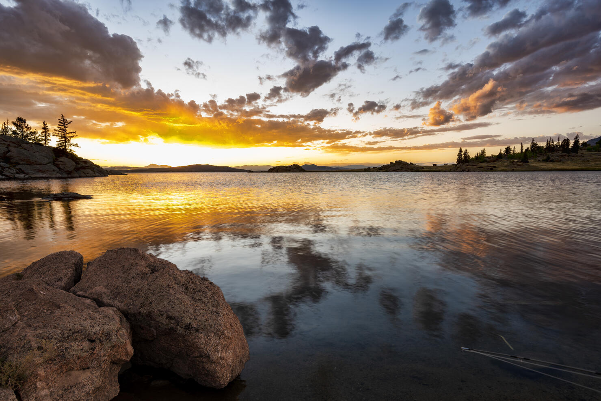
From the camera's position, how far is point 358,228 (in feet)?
60.0

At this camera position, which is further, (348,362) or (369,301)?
(369,301)

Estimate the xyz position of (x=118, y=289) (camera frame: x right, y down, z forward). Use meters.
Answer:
(-3.74, 1.83, 5.49)

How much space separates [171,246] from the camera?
14.3 metres

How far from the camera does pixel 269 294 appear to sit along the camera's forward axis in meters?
8.59

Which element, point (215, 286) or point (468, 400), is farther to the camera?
point (215, 286)

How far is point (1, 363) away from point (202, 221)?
60.8 feet

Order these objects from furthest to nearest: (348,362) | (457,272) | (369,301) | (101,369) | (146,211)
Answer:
1. (146,211)
2. (457,272)
3. (369,301)
4. (348,362)
5. (101,369)

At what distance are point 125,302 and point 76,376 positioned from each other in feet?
4.60

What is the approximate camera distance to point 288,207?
1170 inches

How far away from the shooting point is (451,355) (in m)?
5.64

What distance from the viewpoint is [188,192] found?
55906mm

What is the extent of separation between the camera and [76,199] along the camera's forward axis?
36.9 m

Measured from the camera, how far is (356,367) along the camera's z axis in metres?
5.36

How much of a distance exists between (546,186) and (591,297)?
6775 centimetres

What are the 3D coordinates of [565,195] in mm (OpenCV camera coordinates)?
(37954, -726, 38156)

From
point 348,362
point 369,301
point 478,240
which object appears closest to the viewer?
point 348,362

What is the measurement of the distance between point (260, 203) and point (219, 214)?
8.82 m

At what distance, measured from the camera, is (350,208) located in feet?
93.1

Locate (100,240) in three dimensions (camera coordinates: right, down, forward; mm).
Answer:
(-11584, 2340, 15453)

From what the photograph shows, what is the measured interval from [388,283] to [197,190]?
59.4 meters

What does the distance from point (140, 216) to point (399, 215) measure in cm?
2311

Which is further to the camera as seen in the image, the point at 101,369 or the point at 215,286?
the point at 215,286
